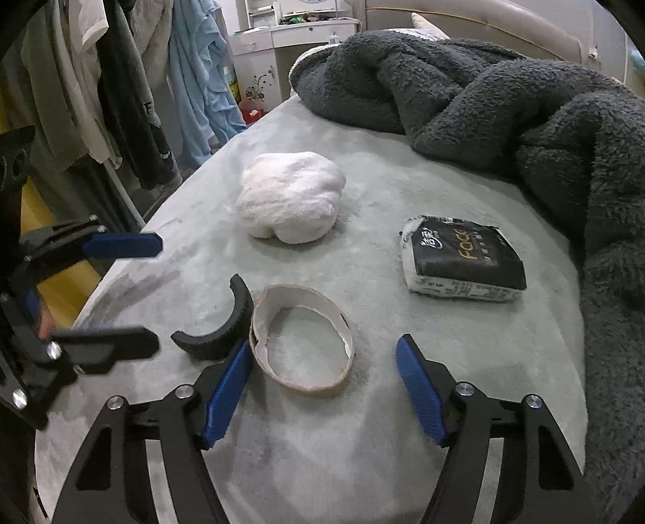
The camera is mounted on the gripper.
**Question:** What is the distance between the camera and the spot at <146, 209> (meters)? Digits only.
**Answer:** 0.929

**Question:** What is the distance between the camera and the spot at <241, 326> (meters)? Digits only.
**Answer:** 0.115

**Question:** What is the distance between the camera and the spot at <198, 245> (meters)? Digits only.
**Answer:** 0.175

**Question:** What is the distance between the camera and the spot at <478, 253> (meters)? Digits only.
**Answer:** 0.122

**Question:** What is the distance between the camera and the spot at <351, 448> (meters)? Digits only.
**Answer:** 0.087

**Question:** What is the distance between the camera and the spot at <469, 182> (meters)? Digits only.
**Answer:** 0.204

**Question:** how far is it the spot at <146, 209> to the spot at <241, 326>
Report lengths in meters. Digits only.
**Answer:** 1.131

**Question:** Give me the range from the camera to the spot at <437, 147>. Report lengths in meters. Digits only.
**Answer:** 0.220

